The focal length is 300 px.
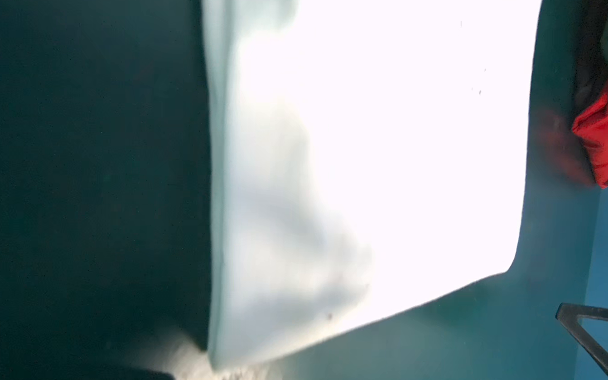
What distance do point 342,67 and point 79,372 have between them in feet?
0.371

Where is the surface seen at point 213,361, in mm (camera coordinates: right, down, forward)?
(-27, 48, 90)

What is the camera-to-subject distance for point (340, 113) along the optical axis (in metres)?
0.107

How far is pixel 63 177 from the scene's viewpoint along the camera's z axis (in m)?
0.077

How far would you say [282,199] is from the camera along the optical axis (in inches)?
3.79

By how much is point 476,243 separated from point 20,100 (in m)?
0.210

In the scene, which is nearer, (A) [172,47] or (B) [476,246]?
(A) [172,47]

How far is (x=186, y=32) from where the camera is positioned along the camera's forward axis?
0.091m

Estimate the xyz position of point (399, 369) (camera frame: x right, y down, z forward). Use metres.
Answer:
(0.055, 0.097, 0.165)

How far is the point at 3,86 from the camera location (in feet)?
0.232

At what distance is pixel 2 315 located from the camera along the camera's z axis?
71mm

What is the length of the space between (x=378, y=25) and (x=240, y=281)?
0.098 meters

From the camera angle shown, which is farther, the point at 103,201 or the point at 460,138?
the point at 460,138

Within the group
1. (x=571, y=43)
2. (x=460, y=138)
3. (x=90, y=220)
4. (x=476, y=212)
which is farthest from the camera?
(x=571, y=43)

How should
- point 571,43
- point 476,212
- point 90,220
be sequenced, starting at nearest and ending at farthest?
point 90,220
point 476,212
point 571,43

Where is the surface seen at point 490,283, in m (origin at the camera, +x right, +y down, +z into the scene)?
(0.152, 0.071, 0.233)

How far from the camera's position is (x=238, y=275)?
0.089m

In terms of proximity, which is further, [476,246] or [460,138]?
[476,246]

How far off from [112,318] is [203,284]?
0.081 ft

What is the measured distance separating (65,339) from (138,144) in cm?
5.0

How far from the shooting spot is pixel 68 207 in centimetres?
7.7

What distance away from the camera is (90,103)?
0.079 meters

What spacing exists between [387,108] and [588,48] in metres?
0.350
